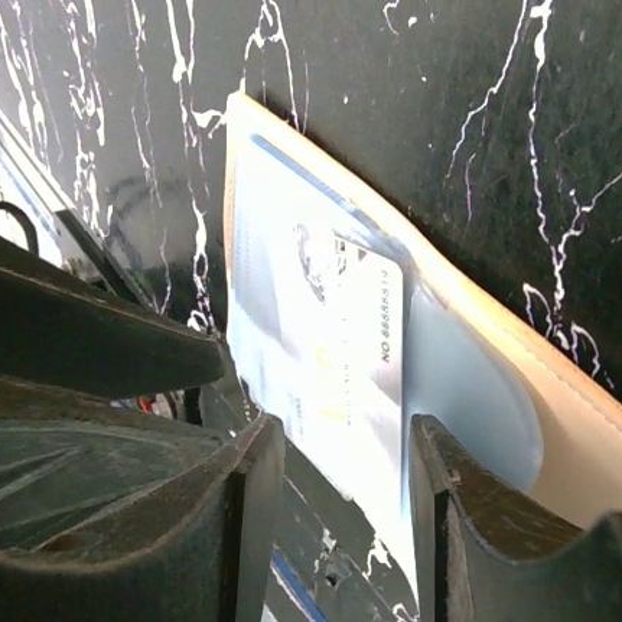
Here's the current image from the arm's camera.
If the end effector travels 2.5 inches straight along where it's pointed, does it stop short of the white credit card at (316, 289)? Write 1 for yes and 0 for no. 0
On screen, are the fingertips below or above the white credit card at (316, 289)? Below
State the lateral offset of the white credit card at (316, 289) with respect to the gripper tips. Left: 0.3 inches
